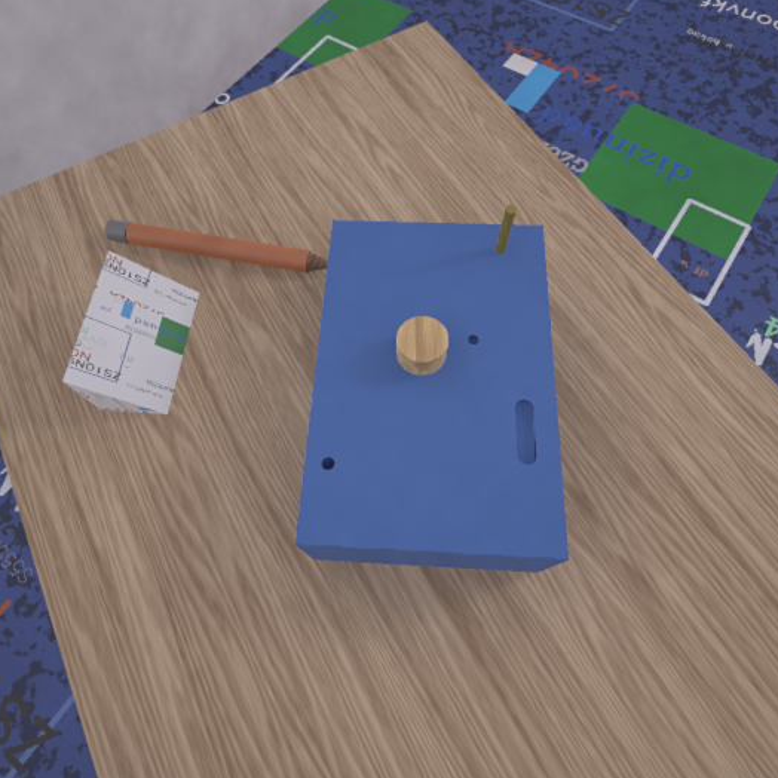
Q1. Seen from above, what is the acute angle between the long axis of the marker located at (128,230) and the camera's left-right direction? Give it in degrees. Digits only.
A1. 12

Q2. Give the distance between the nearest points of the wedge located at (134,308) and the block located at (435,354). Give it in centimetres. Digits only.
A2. 9

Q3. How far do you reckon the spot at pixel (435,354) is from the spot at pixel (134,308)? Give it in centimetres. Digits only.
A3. 18

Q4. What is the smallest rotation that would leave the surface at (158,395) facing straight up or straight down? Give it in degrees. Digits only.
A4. 45

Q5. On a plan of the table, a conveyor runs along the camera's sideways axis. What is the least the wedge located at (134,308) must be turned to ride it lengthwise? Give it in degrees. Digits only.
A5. 85

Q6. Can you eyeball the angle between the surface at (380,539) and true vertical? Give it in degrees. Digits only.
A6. 89

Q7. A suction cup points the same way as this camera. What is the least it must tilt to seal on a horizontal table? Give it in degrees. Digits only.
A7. 23

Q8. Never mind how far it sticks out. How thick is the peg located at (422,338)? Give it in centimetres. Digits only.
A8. 2

